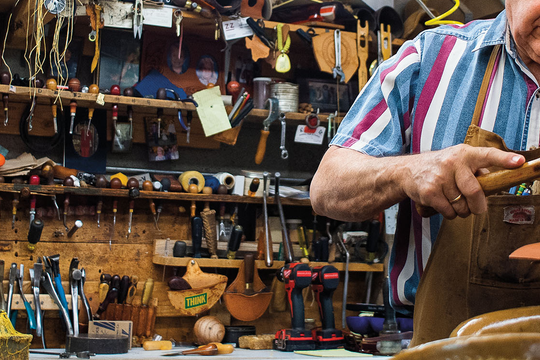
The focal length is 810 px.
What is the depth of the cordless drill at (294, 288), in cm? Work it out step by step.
Opposite edges: (291, 263), (294, 351)
Actual size ≈ 32.9 cm
Apparent size = √((294 - 291)² + (351 - 263)²) = 88 px
Distance = focal length × actual size / apparent size = 810 × 32.9 / 88 = 302.8 cm
